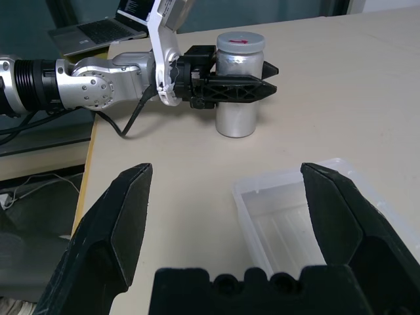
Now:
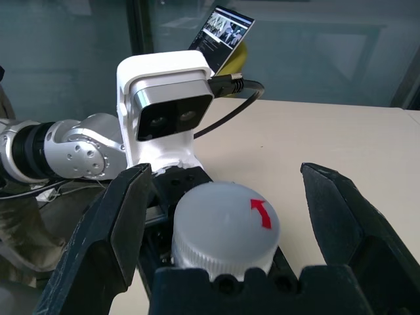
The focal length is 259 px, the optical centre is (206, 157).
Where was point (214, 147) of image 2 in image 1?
hidden
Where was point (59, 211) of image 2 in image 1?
[22, 215]
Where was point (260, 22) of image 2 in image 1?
out of view
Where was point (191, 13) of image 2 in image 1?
out of view
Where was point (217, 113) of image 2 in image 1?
hidden
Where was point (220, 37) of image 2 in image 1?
out of view
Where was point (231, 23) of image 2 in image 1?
out of view
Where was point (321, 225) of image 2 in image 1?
on the gripper
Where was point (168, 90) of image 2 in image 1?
out of view
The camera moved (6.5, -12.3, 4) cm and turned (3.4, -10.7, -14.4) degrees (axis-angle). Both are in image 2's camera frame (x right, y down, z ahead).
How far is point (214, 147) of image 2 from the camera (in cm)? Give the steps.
Match in image 1: hidden, so can't triangulate
Depth by eye: about 49.7 cm
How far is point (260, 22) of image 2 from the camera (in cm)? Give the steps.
Match in image 1: out of view, so can't triangulate
Depth by eye: about 111.0 cm
